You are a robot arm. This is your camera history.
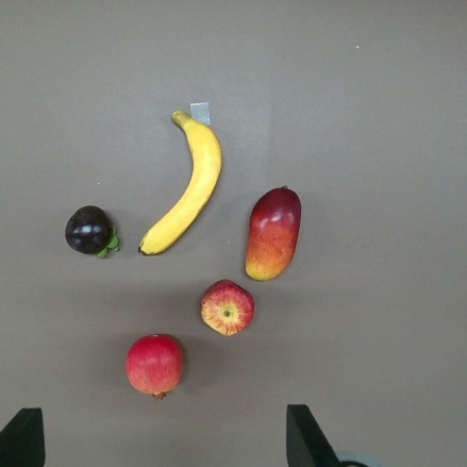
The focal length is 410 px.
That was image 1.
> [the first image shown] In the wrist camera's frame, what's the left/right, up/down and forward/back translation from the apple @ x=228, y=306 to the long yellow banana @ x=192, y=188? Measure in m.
0.045 m left, 0.149 m up and 0.002 m forward.
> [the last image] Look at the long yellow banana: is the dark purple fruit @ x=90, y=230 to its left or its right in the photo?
Left.
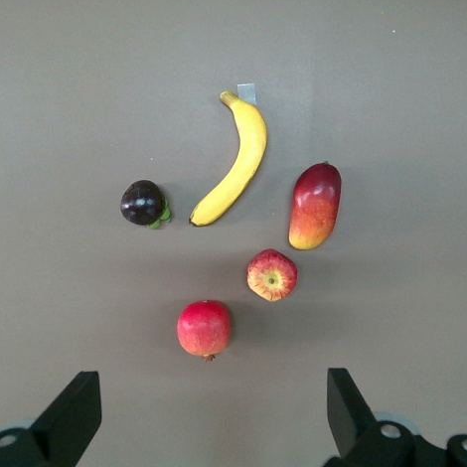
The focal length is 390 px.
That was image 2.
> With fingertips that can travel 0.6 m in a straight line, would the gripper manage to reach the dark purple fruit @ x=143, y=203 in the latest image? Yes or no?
Yes.
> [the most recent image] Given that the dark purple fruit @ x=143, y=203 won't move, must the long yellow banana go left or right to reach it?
Left.
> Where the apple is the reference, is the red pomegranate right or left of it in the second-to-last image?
Left.
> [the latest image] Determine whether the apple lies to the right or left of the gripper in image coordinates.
Right.
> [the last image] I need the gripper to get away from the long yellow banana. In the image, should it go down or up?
Down.
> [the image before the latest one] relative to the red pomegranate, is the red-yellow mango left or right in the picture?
Right.
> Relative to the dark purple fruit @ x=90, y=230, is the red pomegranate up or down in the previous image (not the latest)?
Down.
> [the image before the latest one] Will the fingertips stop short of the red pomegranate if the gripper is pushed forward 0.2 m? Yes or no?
Yes.
